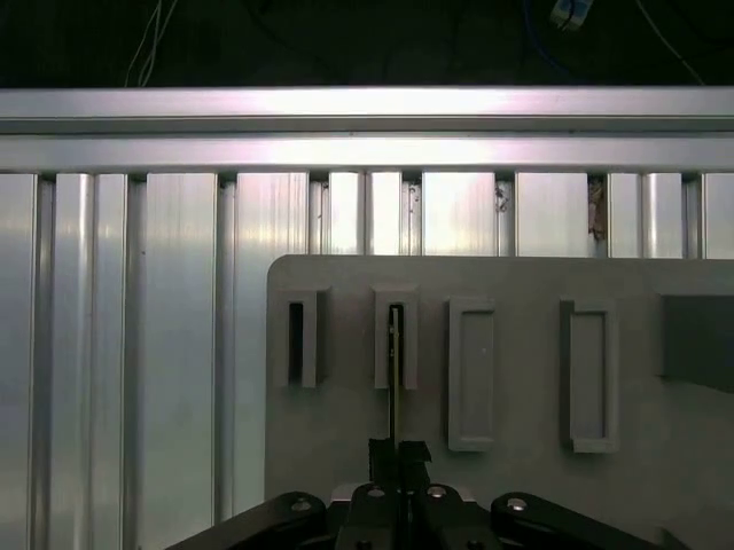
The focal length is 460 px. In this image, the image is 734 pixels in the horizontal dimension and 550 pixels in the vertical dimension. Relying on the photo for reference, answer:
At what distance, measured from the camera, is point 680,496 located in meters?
0.181

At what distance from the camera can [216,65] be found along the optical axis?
103.2 cm

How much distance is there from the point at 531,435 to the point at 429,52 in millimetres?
1021

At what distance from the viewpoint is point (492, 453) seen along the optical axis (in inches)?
7.19

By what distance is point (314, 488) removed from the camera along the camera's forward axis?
184mm

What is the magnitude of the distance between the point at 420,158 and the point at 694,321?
0.400 ft

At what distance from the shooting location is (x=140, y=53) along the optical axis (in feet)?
3.417

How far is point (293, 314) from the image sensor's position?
0.166 metres

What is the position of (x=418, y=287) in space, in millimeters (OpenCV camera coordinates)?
(21, 2, 185)

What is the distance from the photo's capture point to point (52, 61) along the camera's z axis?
1052mm

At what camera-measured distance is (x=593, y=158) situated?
0.194 meters

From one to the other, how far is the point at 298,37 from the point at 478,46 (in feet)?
1.339

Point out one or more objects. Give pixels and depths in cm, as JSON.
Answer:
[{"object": "ribbed aluminium table", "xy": [139, 345], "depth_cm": 19.7}]

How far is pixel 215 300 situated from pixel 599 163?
0.575 feet

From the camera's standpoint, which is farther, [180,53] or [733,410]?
[180,53]

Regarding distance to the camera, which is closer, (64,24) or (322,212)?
(322,212)

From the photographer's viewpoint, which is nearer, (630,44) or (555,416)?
(555,416)

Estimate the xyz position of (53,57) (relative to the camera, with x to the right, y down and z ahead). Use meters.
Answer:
(-0.730, -0.525, 1.052)
